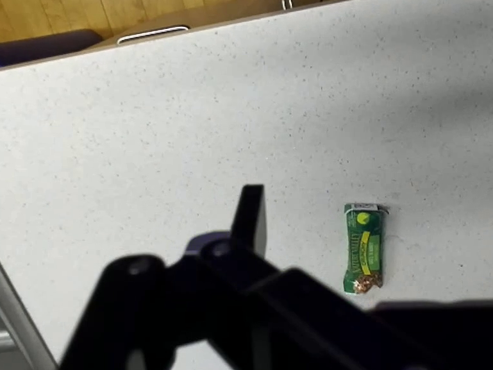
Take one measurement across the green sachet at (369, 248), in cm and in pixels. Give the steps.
Real span: about 4.0 cm
Opposite edges: (348, 248), (381, 248)
Span in pixels = 381 - 348 = 33 px
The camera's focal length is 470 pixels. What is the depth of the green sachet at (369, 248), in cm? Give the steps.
Depth = focal length * real span / span in pixels = 470 * 4.0 / 33 = 57.0 cm
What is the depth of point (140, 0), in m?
1.438
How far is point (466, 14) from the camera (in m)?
0.468
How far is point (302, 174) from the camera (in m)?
0.554
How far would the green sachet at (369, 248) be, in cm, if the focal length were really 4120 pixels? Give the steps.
Depth = focal length * real span / span in pixels = 4120 * 4.0 / 33 = 499.4 cm
